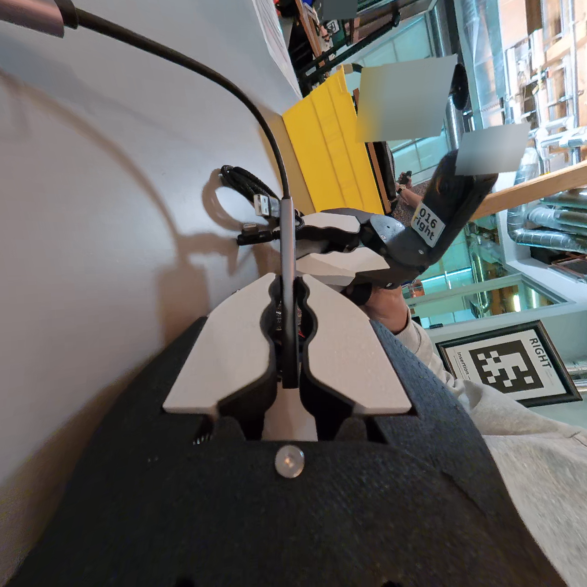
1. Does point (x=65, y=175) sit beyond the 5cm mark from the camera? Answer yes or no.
yes
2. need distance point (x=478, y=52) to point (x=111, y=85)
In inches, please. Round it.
231
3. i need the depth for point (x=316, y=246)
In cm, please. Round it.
25
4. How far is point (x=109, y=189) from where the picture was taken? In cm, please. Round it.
10
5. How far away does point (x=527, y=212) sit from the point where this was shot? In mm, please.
3291
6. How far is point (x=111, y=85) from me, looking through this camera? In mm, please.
112
